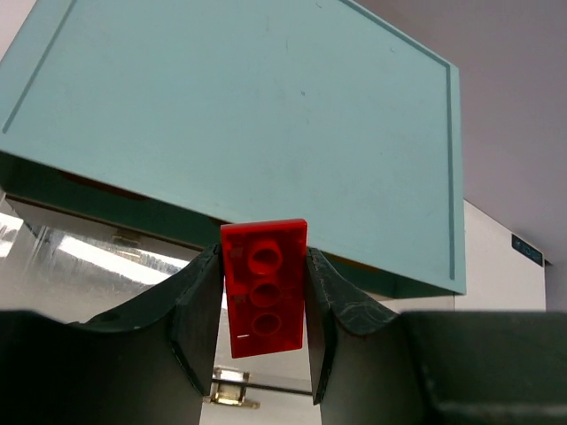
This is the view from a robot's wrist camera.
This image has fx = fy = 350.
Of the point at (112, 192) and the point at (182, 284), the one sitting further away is the point at (112, 192).
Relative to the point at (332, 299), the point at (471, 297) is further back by 533 millimeters.
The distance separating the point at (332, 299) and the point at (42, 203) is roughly 220 millimeters.
